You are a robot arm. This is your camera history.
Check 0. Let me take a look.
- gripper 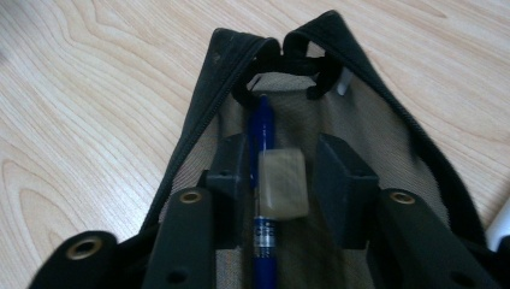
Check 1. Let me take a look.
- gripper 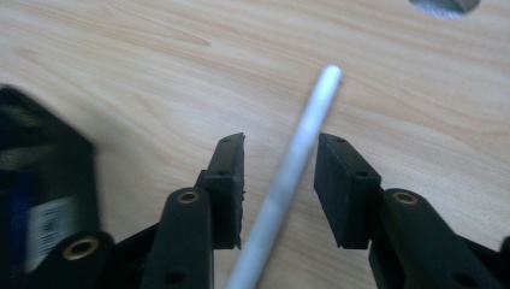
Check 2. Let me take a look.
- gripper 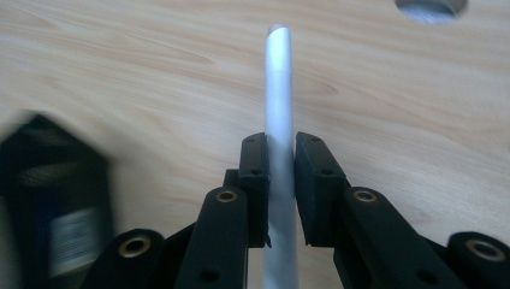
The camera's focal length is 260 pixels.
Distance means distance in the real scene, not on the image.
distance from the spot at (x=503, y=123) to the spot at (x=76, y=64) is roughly 31.5 cm
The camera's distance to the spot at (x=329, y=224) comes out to 7.7 cm.
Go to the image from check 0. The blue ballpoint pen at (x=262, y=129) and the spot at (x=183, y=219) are 10.0 cm apart.
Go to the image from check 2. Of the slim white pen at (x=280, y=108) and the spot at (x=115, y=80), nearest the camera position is the slim white pen at (x=280, y=108).
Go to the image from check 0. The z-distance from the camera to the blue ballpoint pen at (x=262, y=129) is 15.6 cm.
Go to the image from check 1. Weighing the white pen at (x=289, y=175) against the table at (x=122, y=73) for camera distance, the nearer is the white pen.
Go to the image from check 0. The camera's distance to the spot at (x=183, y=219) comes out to 6.1 cm.
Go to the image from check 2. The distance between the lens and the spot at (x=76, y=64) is 22.7 cm.
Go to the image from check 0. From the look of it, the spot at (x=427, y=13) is 18.5 cm from the camera.
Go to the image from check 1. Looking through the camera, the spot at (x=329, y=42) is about 18.0 cm away.
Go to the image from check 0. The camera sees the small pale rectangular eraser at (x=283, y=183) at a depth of 11.5 cm.
